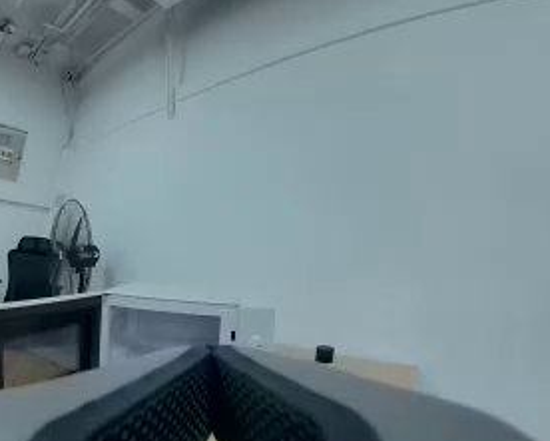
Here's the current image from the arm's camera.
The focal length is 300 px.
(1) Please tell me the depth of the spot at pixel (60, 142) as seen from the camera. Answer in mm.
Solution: It's about 2558 millimetres away.
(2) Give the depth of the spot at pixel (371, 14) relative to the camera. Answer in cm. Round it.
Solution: Looks like 125 centimetres.
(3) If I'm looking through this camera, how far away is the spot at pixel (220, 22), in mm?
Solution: About 1753 millimetres from the camera.
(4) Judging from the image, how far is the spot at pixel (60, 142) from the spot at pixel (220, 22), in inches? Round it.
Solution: ~83 inches
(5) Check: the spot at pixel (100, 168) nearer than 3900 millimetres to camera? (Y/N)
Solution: Y
